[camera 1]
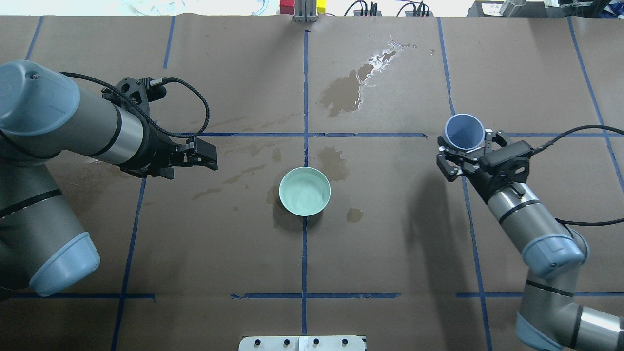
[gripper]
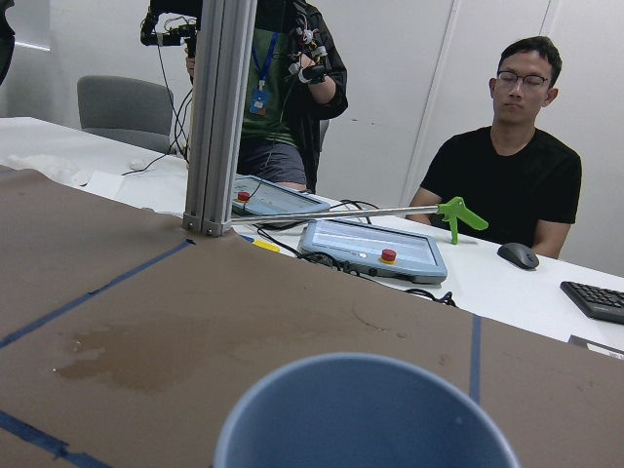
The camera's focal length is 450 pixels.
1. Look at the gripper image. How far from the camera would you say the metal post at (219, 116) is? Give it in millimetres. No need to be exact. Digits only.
604
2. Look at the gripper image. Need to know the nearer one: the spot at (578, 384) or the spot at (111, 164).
spot at (578, 384)
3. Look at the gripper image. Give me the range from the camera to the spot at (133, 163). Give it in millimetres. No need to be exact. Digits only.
1318
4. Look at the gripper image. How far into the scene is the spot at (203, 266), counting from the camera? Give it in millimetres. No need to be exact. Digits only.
578
